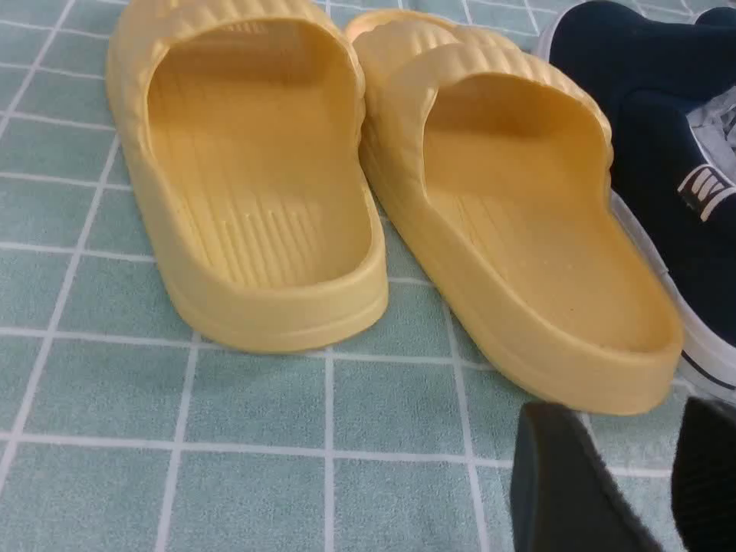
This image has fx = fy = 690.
1. Depth of the spot at pixel (100, 83) from the viewer? Answer in a sentence.
The camera is 0.339 meters from the spot at pixel (100, 83).
2. From the camera, how far is the spot at pixel (717, 133)? Tell me briefly.
Somewhere near 0.318 meters.
3. Is the distance from the camera to the spot at pixel (1, 404) greater than the distance to the spot at pixel (634, 428)?
nope
4. Give me the range from the camera to the spot at pixel (281, 251). Tell me briefly.
Estimated at 0.261 meters.
5. So is the spot at pixel (36, 337) further from the camera than 0.1 meters, would you say?
yep
6. If I'm looking through this camera, how far away is the spot at pixel (174, 322)? Tell me briefly.
0.247 meters.
